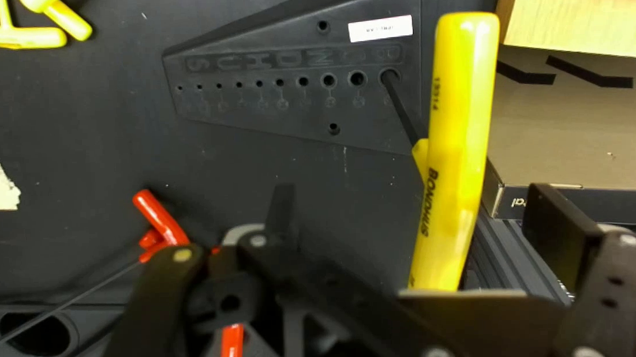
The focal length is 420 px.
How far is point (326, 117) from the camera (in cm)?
32.3
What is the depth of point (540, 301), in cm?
9.5
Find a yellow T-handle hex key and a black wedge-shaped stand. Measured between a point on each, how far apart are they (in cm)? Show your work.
Yellow T-handle hex key: pixel (459, 132), depth ≈ 13.7 cm
Black wedge-shaped stand: pixel (280, 74), depth ≈ 31.3 cm
Difference in the image plane ≈ 9.3 cm
Depth difference = 31.3 - 13.7 = 17.6 cm
Total distance = √(difference in the image plane² + depth difference²) = √(9.3² + 17.6²) = 19.9 cm
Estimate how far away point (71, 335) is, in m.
0.462
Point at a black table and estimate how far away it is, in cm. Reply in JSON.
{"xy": [101, 115], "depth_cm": 35.6}
